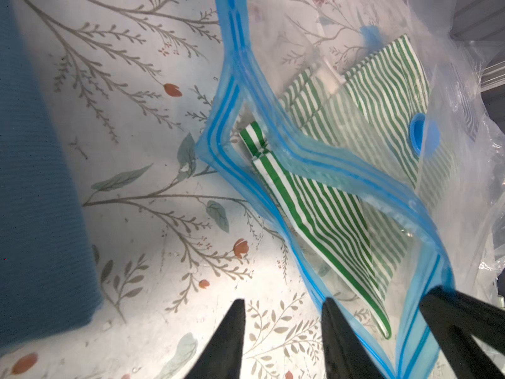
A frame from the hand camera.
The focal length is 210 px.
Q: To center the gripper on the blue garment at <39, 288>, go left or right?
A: Left, that's it.
